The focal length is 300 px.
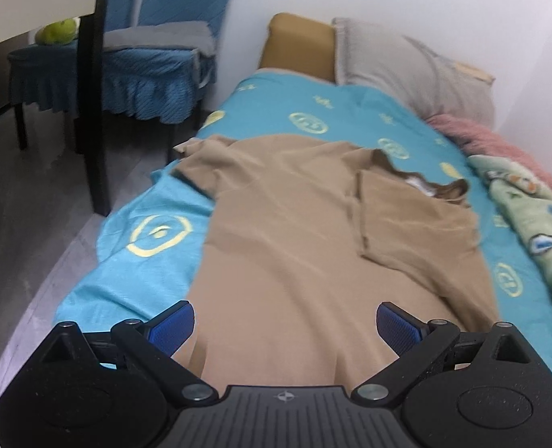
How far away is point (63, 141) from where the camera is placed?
95.8 cm

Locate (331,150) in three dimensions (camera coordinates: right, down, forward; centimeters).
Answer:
(8.7, -11.6, 45.9)

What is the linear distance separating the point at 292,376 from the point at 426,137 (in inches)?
31.14

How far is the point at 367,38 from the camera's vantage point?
797 mm

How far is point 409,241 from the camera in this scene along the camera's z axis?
0.333 meters

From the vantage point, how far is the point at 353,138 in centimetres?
57.9

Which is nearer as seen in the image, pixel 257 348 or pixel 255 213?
pixel 257 348

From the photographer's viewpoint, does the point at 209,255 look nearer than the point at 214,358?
No

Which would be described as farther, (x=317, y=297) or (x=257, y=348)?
(x=317, y=297)

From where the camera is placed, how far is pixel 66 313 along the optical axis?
227 mm

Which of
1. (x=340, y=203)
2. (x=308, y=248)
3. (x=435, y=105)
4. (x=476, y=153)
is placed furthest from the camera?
(x=435, y=105)

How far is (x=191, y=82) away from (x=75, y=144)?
1.842ft

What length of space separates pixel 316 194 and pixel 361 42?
72.4 centimetres

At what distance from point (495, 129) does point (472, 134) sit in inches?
21.38

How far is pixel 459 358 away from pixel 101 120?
0.766 m

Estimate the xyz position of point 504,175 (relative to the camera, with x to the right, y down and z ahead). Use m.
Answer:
(0.582, -0.130, 0.596)

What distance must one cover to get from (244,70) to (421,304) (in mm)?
1100

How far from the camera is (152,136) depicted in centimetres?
109.5

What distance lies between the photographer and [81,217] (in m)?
0.746

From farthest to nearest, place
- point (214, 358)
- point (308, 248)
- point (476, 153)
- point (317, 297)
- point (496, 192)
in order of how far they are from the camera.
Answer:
point (476, 153), point (496, 192), point (308, 248), point (317, 297), point (214, 358)

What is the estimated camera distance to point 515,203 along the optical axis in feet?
1.784

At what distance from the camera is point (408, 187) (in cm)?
39.9

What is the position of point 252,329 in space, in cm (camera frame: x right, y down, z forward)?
(-1.9, 8.5, 23.1)
